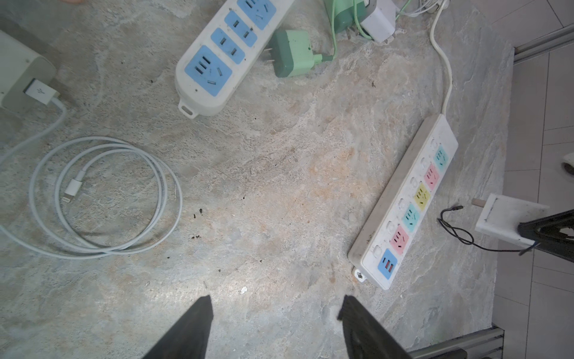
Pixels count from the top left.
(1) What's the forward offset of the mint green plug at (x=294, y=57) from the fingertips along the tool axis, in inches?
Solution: 8.3 inches
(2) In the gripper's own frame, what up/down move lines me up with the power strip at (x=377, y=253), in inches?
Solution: down 4.9 inches
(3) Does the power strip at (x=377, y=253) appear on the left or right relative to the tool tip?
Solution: right
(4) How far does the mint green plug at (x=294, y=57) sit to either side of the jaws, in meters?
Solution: right 0.018 meters
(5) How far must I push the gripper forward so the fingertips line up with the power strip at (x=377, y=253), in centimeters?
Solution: 15.9 centimeters
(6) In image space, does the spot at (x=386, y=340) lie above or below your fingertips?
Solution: below
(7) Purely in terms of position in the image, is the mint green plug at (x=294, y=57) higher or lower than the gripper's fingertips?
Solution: higher
